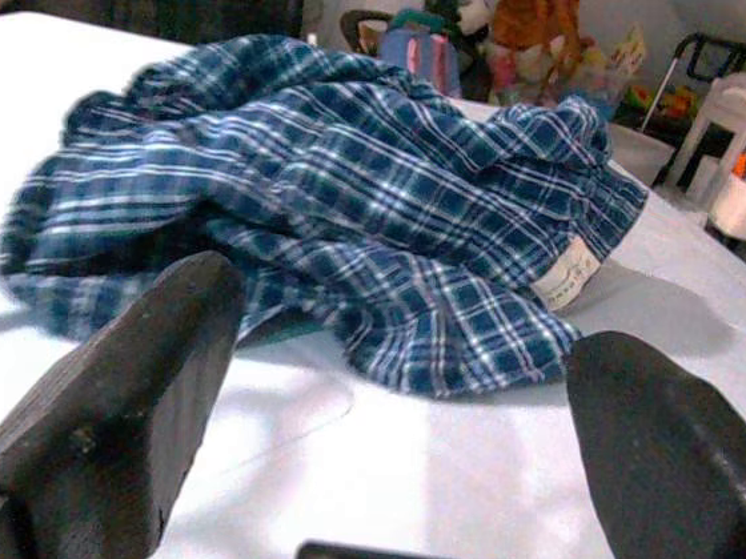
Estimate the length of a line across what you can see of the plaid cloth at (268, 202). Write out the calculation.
True span ≈ 26.7 cm
Edge pixels: (42, 165), (603, 257)
Span in pixels = √((603 - 42)² + (257 - 165)²) = 568 px
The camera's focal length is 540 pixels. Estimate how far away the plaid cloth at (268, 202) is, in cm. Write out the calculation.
Depth = focal length · true span / span in pixels = 540 · 26.7 / 568 = 25.4 cm
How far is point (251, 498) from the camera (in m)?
0.172
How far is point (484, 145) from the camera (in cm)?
24.8
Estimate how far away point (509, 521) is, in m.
0.182
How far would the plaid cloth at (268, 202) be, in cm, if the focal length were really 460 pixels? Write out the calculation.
Depth = focal length · true span / span in pixels = 460 · 26.7 / 568 = 21.6 cm
